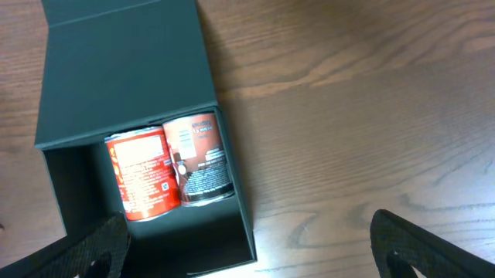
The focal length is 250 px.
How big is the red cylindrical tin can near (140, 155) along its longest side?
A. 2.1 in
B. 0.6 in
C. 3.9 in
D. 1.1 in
C. 3.9 in
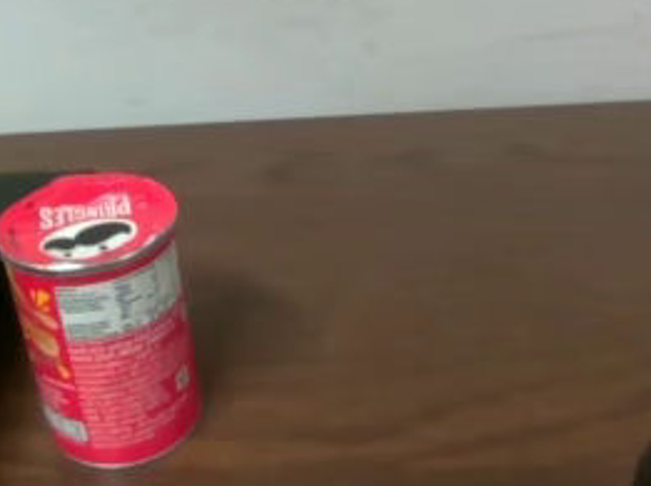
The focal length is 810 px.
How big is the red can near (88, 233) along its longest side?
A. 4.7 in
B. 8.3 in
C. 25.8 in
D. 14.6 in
A. 4.7 in
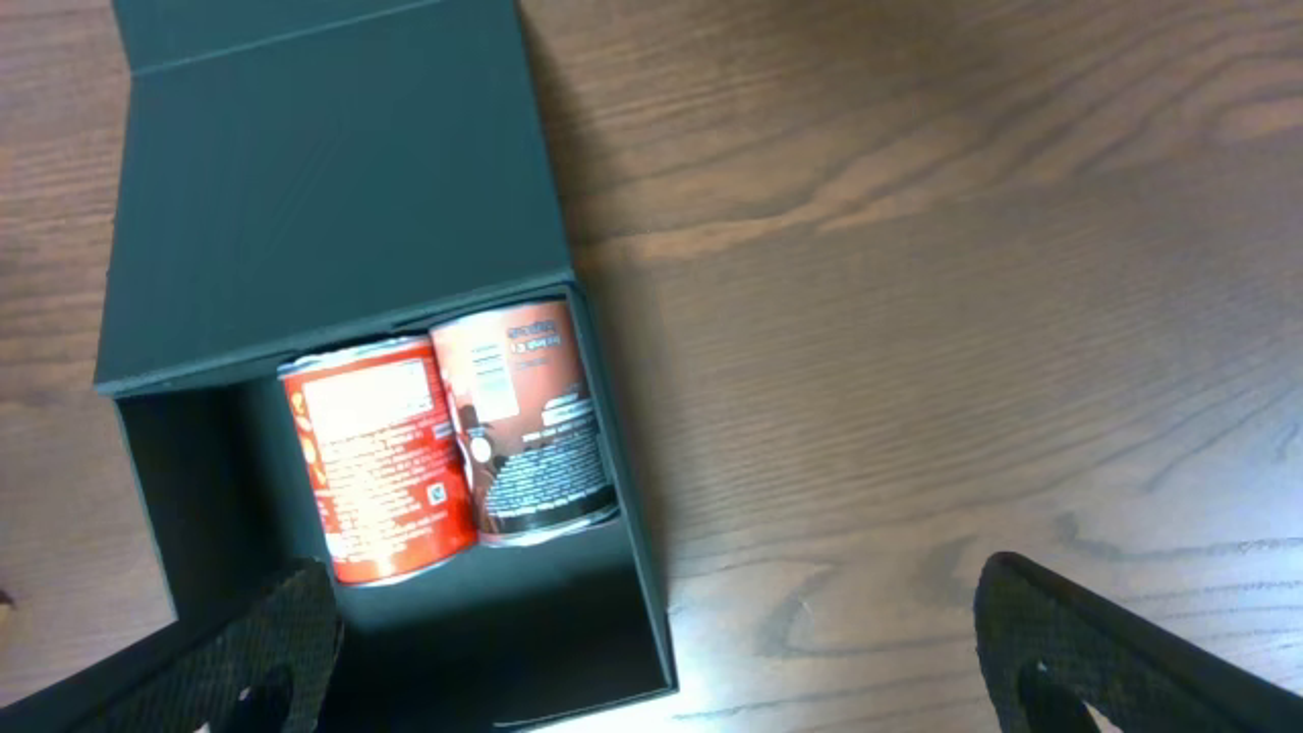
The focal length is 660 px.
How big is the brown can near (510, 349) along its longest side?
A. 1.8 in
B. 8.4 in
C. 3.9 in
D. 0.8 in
C. 3.9 in
